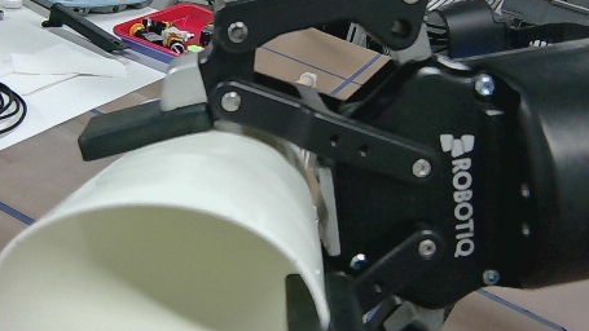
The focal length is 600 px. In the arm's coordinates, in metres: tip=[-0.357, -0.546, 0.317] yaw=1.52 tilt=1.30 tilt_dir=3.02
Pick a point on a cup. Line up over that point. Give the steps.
Cup: at (158, 268)
Where the gripper would land: below the image
Gap right in the image ≈ -0.047 m
Gap up in the image ≈ 0.022 m
Image right, in the arm's axes = (cos(yaw), sin(yaw)) = (cos(1.52), sin(1.52)) = (0.051, 0.999)
Image up, in the arm's axes = (-sin(yaw), cos(yaw)) = (-0.999, 0.051)
Move = gap right · image right + gap up · image up = -0.047 · (0.051, 0.999) + 0.022 · (-0.999, 0.051) = (-0.024, -0.046) m
Goal = tip + move = (-0.357, -0.546) + (-0.024, -0.046) = (-0.381, -0.592) m
Length of the move = √((-0.024)² + (-0.046)²) = 0.052 m
Lined up before the move (within 0.02 m)? 0.052 ≥ 0.02, so no
